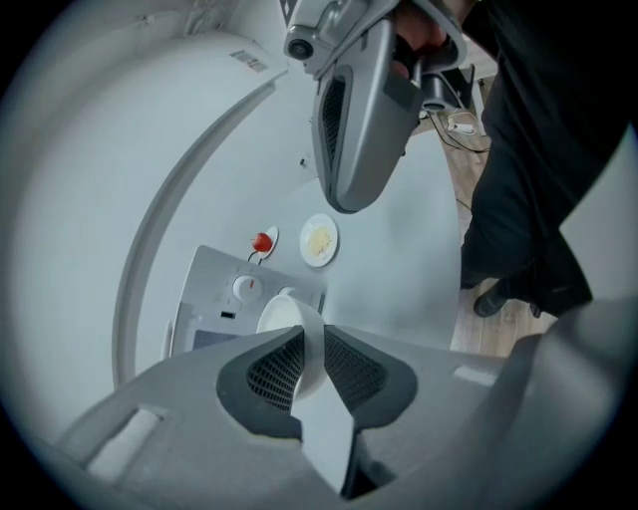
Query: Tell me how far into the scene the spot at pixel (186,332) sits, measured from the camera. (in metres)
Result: approx. 0.164 m
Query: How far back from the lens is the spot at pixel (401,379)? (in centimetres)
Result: approx. 4.2 cm
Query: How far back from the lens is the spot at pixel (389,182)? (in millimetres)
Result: approx. 315 mm
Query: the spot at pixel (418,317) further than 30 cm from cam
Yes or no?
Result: no
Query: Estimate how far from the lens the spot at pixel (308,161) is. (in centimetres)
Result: approx. 185.0 cm
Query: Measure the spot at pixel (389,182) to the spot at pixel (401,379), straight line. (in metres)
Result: approx. 0.372 m
